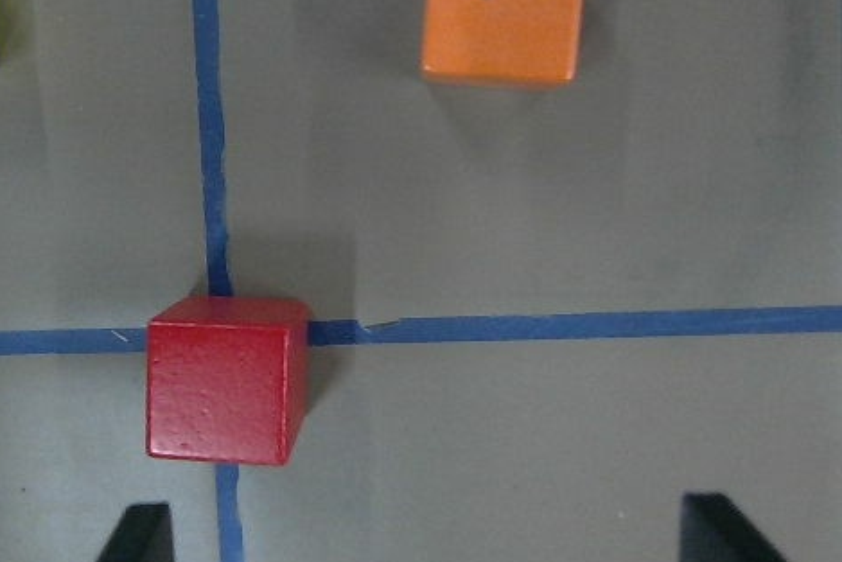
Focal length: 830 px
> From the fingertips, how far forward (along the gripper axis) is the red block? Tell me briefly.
Approx. 11.8 centimetres.
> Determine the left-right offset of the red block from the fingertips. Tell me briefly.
From here, 5.8 centimetres to the left.
